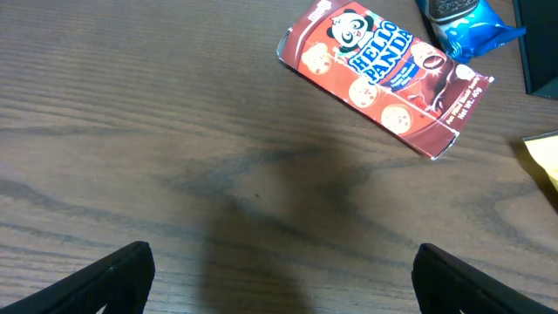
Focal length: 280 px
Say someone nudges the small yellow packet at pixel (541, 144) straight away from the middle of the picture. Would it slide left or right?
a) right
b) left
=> a)
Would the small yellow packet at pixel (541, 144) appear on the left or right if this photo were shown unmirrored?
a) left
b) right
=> b)
